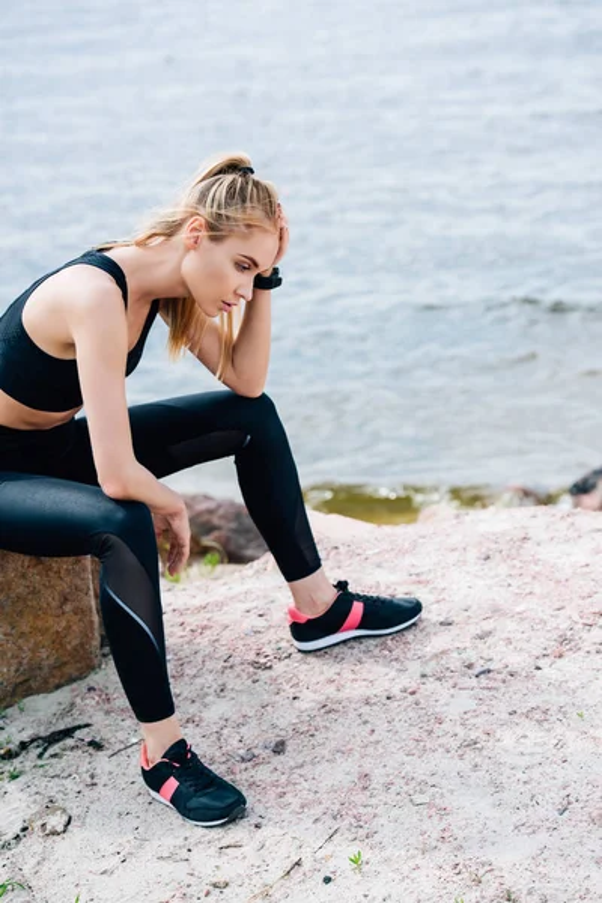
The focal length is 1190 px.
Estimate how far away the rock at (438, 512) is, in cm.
727.0
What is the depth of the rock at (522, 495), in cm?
798.0
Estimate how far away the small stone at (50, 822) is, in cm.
327.9
